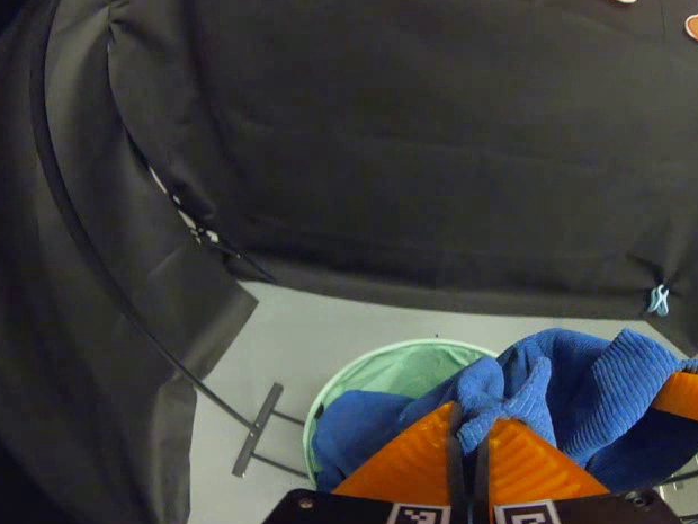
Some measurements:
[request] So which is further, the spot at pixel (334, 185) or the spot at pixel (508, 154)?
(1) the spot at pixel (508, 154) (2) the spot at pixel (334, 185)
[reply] 2
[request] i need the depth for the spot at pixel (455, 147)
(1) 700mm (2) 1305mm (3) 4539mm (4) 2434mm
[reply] 1
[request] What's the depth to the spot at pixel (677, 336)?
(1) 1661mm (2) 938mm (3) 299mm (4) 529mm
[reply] 2
